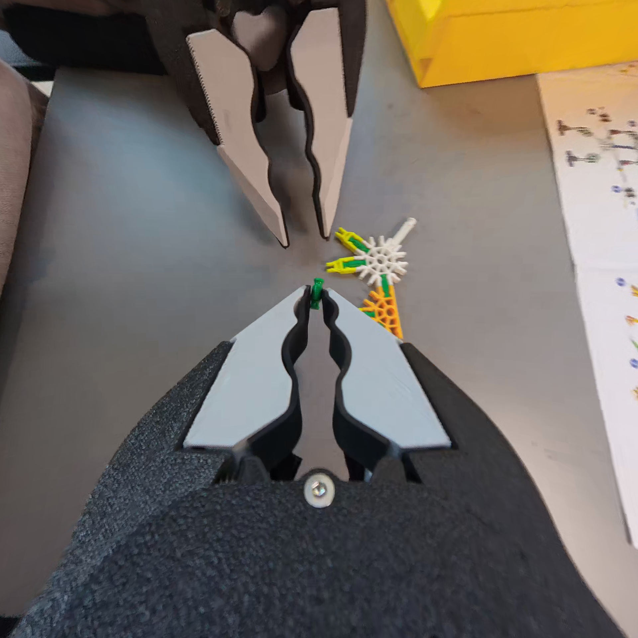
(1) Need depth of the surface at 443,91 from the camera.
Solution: ~232 mm
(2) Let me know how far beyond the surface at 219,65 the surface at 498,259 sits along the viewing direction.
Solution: ~79 mm
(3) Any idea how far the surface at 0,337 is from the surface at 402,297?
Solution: ~257 mm
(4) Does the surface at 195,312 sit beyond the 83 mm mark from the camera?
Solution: Yep
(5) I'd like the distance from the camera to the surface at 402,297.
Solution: ~190 mm
